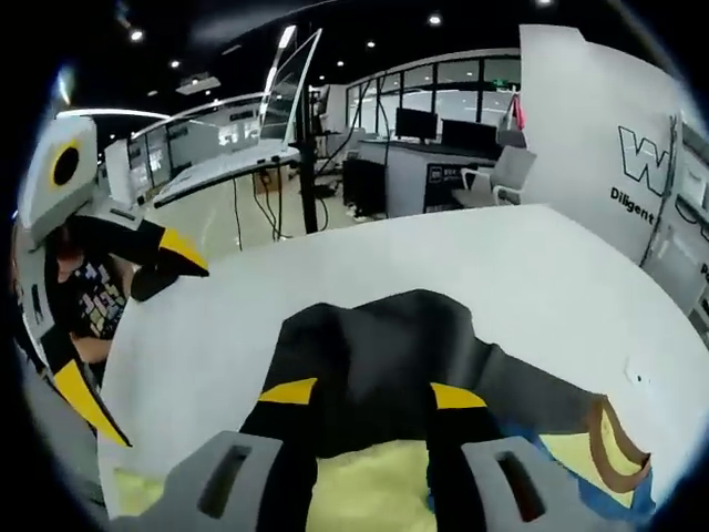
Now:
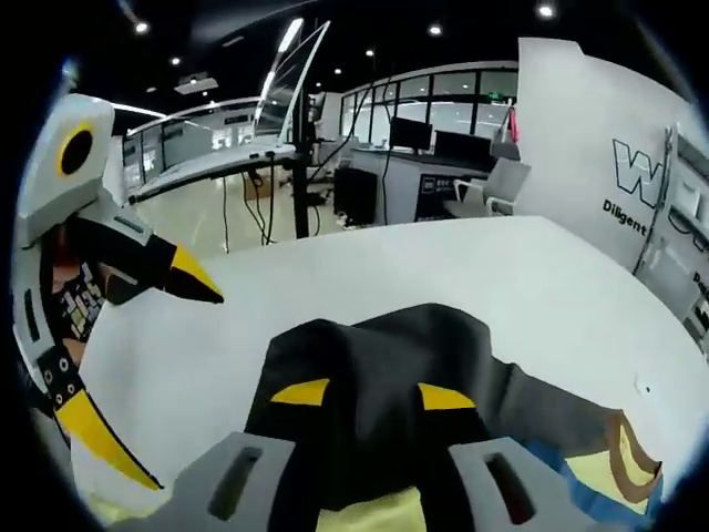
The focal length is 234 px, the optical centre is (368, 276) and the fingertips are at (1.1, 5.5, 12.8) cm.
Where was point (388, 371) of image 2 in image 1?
[378, 349]
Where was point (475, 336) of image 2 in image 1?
[457, 318]
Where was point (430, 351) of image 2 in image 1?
[415, 333]
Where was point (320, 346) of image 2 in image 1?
[320, 328]
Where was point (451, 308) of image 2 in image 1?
[437, 294]
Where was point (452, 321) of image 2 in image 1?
[437, 305]
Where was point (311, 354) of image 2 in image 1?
[315, 335]
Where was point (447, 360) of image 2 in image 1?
[429, 340]
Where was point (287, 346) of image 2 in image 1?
[295, 328]
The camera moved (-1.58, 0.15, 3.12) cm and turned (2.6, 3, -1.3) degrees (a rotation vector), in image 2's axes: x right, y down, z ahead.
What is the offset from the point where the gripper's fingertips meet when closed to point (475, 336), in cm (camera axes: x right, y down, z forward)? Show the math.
Same point in image 1: (457, 318)
Lens distortion: too large to triangulate
Depth by eye ≈ 15.6 cm
Right of the camera ≈ 7.9 cm
Down from the camera ≈ 4.4 cm
Offset = (right, down, depth) - fingertips = (7.9, 4.4, 15.6) - (1.1, 5.5, 12.8) = (6.8, -1.1, 2.8) cm
Is that point where the fingertips would close? no
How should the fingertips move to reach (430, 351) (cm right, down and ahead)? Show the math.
Same point in image 1: (415, 333)
Lens distortion: small
Without the rotation = (415, 333) rotated by (-2.6, -3, 1.3) degrees = (401, 345)
Disparity in x = 401 - 430 = -29 px
Pixels from centre = 401 - 368 = 33 px
Depth = (focal length · move right - pixels from centre · move ahead) / disparity = (234 · (-1.58) - 33 · 3.12) / (-29) = (-369.72 - 102.96) / (-29) = -472.68 / (-29) = 16.3 cm
Right of the camera ≈ 4.6 cm
Down from the camera ≈ 5.6 cm
Offset = (right, down, depth) - fingertips = (4.6, 5.6, 16.3) - (1.1, 5.5, 12.8) = (3.5, 0.1, 3.5) cm
Is that point where the fingertips would close? no
